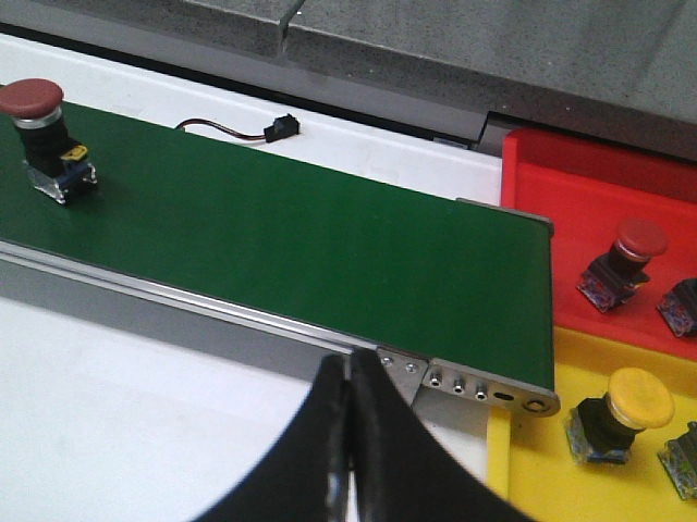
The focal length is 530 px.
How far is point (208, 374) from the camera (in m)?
0.38
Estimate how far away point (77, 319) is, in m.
0.40
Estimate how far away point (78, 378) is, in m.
0.37
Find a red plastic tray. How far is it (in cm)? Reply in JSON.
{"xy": [582, 184], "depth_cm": 56.9}
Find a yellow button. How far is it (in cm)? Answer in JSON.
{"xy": [643, 402], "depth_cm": 31.5}
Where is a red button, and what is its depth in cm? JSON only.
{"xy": [33, 98], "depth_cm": 32.4}
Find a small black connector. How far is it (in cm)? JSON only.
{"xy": [284, 127], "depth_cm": 56.1}
